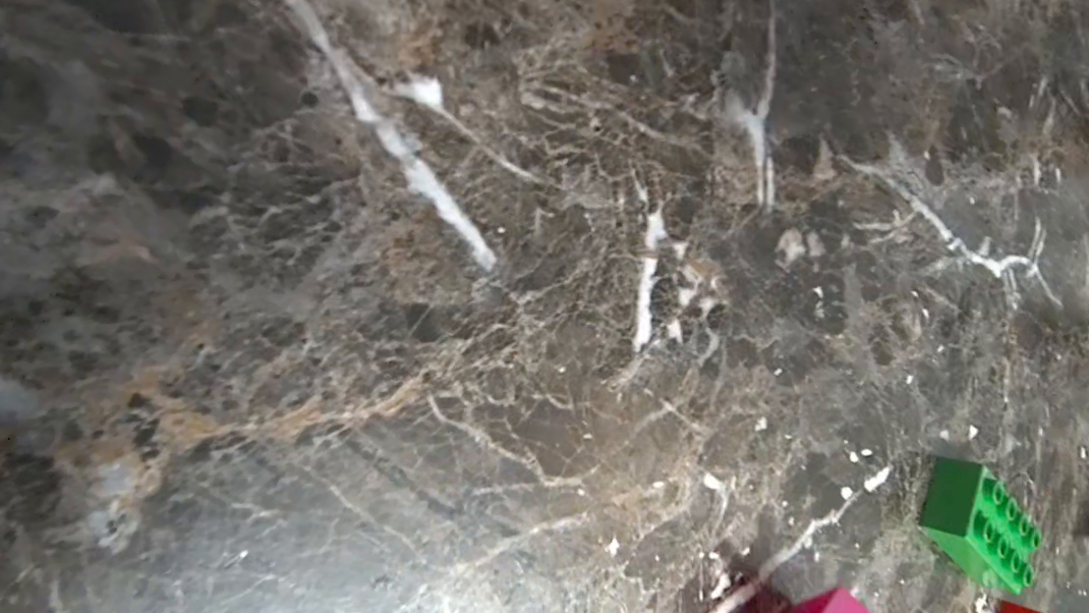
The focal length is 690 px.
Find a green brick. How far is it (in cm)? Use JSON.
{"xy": [979, 524], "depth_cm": 28.4}
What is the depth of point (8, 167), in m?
0.12
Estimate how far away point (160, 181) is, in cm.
12.9
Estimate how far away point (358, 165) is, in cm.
15.2
